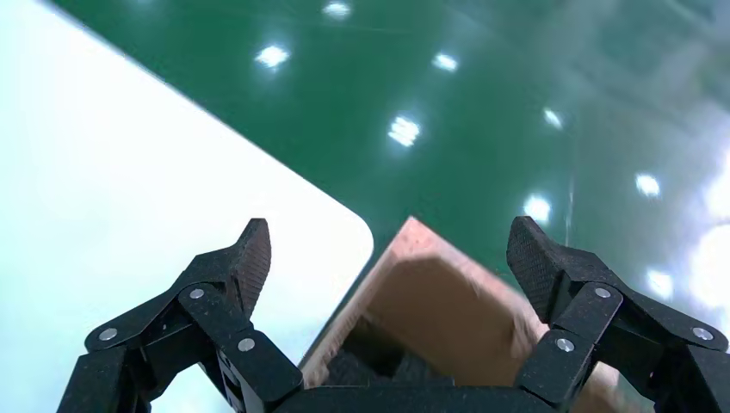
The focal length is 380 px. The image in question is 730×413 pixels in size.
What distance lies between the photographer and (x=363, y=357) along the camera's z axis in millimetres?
389
